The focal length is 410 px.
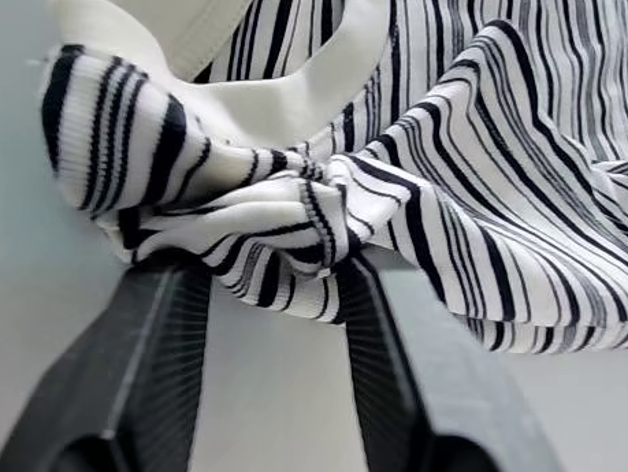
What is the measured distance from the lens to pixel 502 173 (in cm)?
14.4

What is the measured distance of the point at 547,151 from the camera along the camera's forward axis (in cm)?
15.2

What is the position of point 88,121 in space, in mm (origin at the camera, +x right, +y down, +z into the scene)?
(-35, -18, 62)

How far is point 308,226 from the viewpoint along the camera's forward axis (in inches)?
3.02

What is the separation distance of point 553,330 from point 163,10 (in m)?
0.146

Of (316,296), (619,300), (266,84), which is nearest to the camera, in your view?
(316,296)

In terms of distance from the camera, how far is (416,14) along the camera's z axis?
137 millimetres

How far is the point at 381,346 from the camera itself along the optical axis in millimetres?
65

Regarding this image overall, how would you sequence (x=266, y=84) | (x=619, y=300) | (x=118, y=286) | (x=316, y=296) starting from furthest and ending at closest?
(x=619, y=300) > (x=266, y=84) > (x=316, y=296) > (x=118, y=286)

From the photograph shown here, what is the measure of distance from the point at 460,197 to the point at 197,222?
0.093 meters

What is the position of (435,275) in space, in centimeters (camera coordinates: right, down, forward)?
(3.3, 1.1, 11.8)

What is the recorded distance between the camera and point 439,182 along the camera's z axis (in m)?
0.135

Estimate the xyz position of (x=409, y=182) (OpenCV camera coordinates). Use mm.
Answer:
(26, -14, 114)

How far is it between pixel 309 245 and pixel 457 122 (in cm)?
8.3

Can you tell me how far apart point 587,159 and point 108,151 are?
0.165 m

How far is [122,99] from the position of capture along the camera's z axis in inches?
2.46

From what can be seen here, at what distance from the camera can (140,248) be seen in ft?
0.249

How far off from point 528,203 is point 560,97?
5.0 cm

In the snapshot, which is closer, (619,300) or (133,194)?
(133,194)

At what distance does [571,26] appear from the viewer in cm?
17.6

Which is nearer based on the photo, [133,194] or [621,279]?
[133,194]

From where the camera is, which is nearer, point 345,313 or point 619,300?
point 345,313

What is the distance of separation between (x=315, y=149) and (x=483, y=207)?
61 mm
